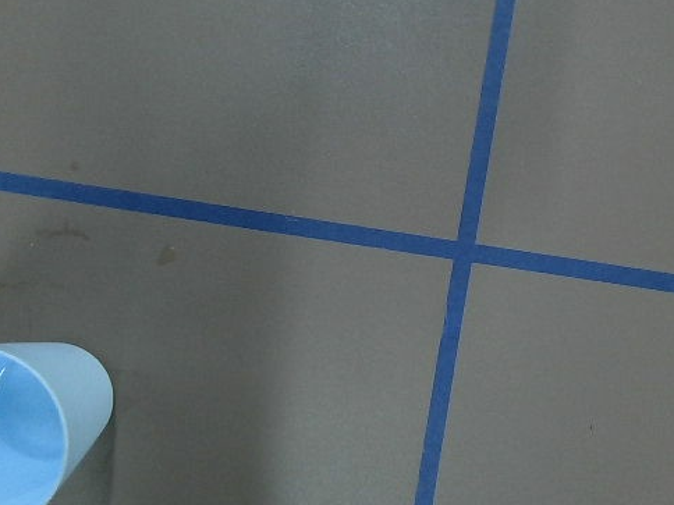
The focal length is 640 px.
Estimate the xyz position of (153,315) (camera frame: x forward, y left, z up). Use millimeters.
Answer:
(338, 96, -33)

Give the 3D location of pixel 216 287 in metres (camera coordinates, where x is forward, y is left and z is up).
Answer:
(0.338, 0.063, -0.018)

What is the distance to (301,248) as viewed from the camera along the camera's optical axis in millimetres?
338

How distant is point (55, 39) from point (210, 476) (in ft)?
0.790

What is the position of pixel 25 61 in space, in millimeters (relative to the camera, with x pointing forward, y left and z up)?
(337, 159, 98)

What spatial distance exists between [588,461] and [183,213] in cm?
25.3

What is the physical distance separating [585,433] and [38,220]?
31.0 centimetres

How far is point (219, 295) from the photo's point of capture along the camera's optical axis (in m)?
0.338

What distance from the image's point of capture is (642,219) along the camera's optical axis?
338 millimetres

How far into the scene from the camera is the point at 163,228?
338mm

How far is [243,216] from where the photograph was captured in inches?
13.29

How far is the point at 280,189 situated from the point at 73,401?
142 mm

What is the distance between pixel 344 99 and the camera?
0.337 metres

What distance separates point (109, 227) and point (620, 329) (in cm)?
27.5

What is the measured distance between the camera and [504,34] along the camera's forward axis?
0.337 meters

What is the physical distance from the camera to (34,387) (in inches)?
13.09

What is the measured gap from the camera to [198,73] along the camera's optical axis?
1.106ft

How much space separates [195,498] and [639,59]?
330mm
